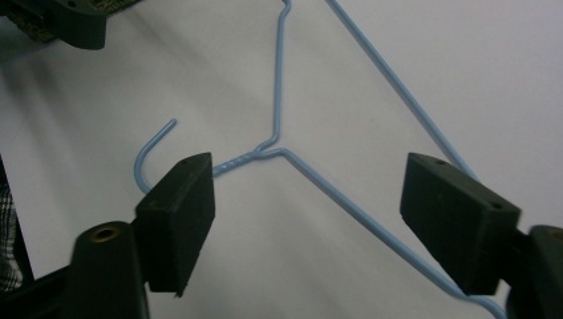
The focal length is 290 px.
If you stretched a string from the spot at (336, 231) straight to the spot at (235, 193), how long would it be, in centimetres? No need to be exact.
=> 7 centimetres
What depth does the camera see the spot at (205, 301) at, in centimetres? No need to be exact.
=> 16 centimetres
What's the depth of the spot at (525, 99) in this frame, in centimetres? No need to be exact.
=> 20 centimetres
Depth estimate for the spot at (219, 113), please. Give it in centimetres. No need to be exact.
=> 22 centimetres
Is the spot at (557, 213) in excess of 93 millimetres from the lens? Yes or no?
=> yes
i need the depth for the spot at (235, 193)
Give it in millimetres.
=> 189 millimetres
